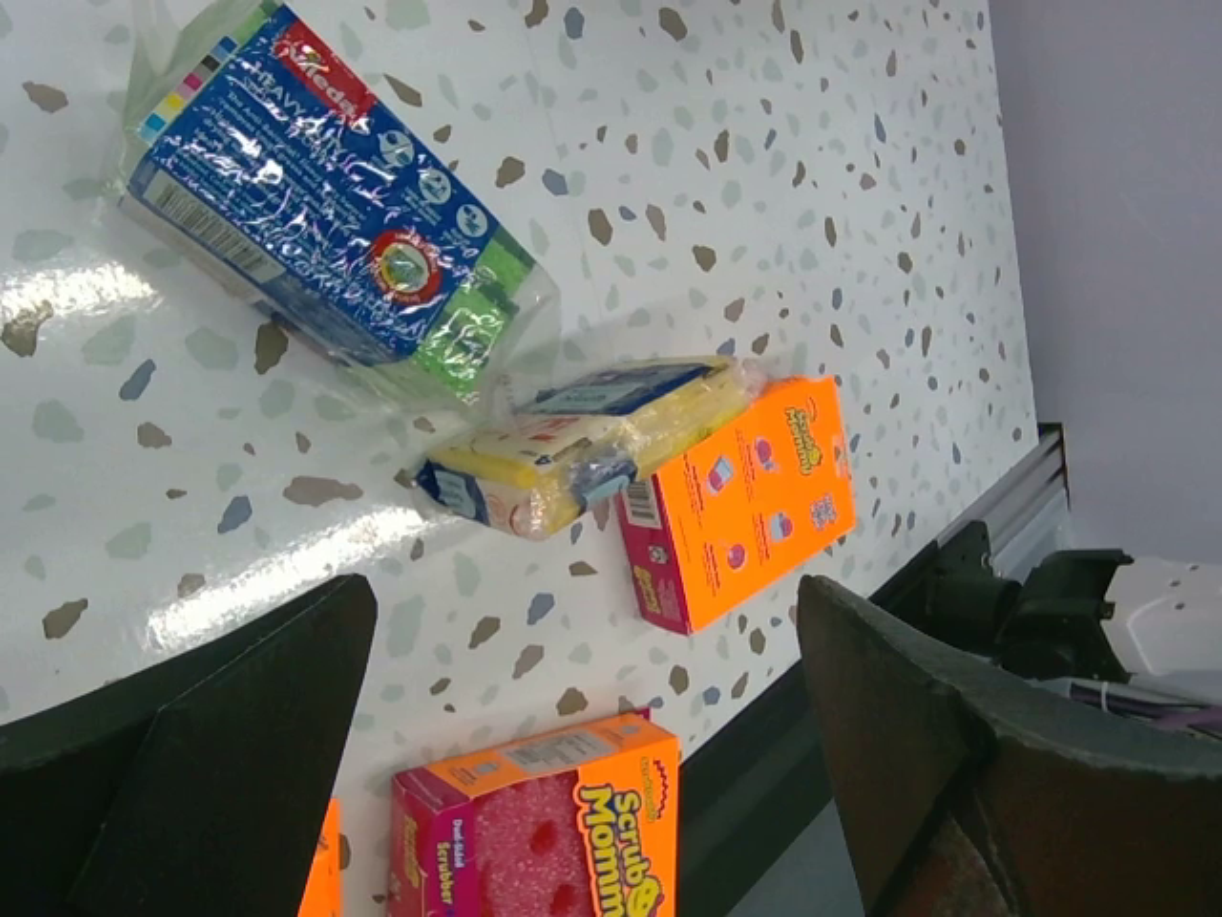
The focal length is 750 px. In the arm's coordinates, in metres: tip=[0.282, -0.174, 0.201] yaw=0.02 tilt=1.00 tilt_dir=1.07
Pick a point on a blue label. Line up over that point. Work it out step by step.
Blue label: pixel (287, 170)
Going straight down, the gripper lands at: (305, 514)
Offset right in the picture ≈ -0.027 m
Offset up in the picture ≈ 0.110 m
Picture right, in the arm's axes = (cos(yaw), sin(yaw)) = (cos(0.02), sin(0.02)) = (1.000, 0.020)
Picture up, in the arm's axes = (-sin(yaw), cos(yaw)) = (-0.020, 1.000)
Move = offset right · picture right + offset up · picture up = -0.027 · (1.000, 0.020) + 0.110 · (-0.020, 1.000) = (-0.029, 0.109) m
New position = tip + move = (0.282, -0.174) + (-0.029, 0.109) = (0.253, -0.065) m
Distance to move = √((-0.029)² + 0.109²) = 0.113 m
Already lined up (within 0.02 m)? 0.113 ≥ 0.02, so no
